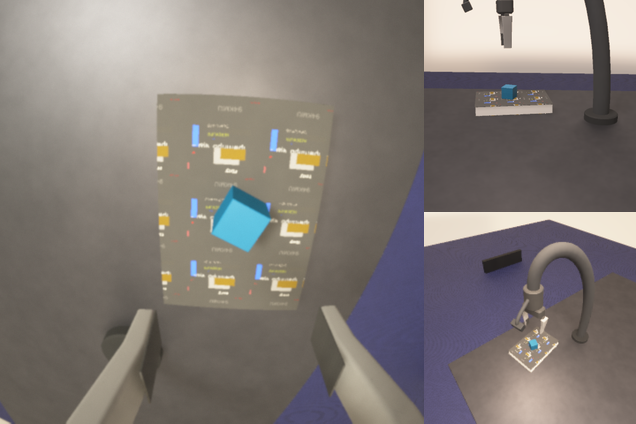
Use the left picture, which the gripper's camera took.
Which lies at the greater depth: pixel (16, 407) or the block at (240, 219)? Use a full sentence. Out of pixel (16, 407) and the block at (240, 219), the one further from the camera is pixel (16, 407).
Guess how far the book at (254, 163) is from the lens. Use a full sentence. From the lens, the book at (254, 163) is about 25.0 centimeters away.
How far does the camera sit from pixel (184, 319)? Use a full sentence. In camera coordinates, pixel (184, 319) has a depth of 36.3 centimeters.
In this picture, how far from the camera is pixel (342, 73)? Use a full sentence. From where the picture was taken, pixel (342, 73) is about 23.7 centimeters away.
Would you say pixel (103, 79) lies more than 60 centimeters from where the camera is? no
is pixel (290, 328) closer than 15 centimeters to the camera no
